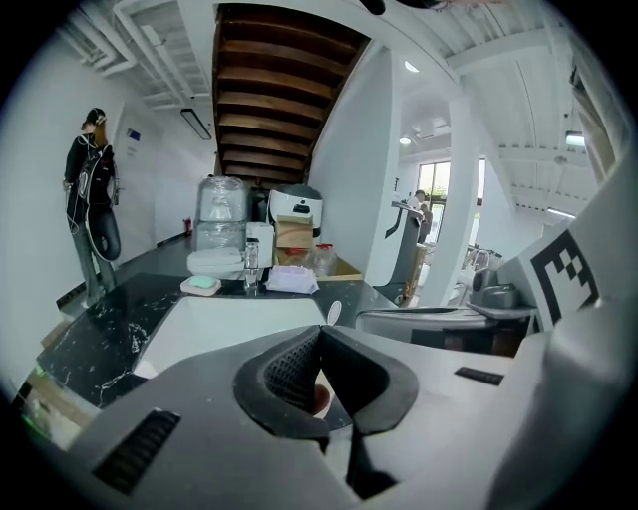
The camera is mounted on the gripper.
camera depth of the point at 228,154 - 5.7 ft
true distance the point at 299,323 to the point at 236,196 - 4.6 ft
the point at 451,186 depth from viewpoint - 3.7 ft
